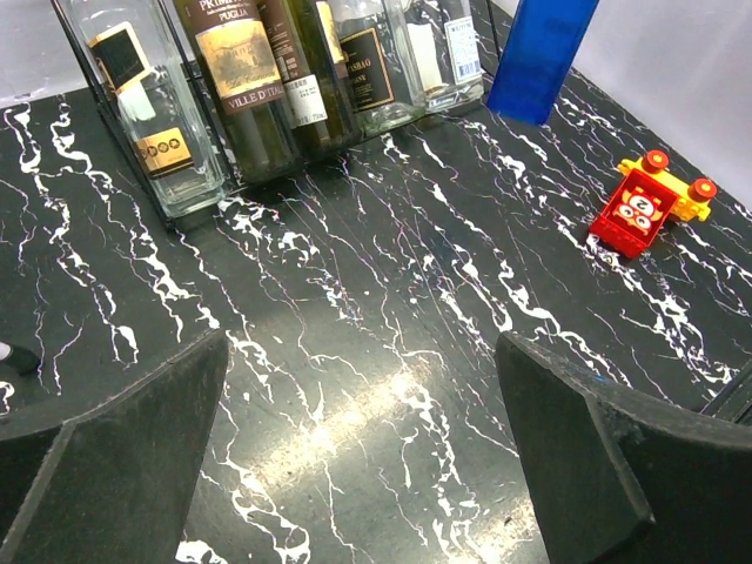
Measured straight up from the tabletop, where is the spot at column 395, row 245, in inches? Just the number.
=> 0.0
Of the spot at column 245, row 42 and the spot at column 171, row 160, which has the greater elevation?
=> spot at column 245, row 42
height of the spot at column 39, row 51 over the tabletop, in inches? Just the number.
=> 1.8
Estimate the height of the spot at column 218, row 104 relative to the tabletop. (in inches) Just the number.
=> 3.5
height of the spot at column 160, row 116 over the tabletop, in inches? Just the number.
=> 4.1
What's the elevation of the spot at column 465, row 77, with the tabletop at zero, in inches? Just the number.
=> 3.2
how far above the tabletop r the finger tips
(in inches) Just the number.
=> 10.7
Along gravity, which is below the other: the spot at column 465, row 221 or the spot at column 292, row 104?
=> spot at column 465, row 221
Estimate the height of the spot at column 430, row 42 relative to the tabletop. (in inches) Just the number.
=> 3.7
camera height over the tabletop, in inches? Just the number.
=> 16.1
